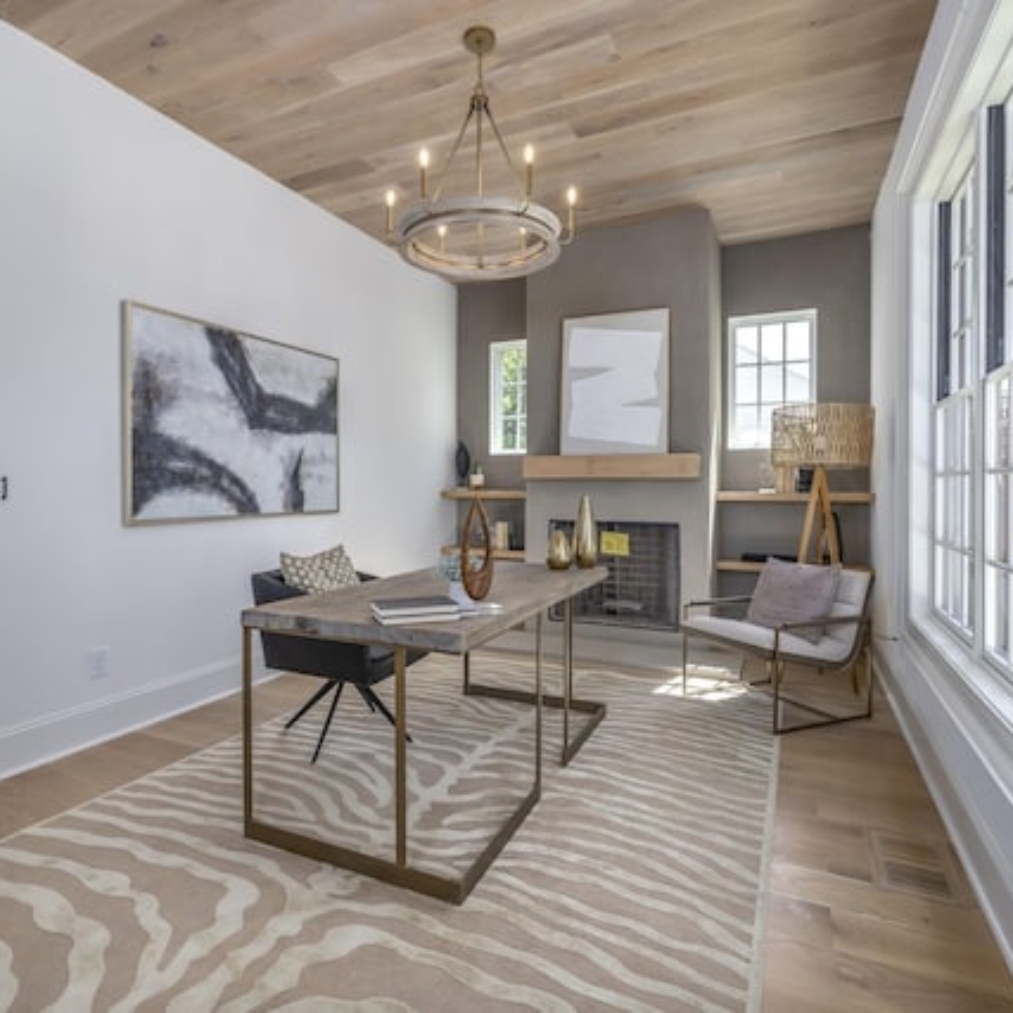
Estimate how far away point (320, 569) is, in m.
3.146
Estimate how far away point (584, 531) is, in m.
3.090
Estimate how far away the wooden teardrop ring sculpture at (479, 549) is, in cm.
225.8
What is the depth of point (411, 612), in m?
1.947
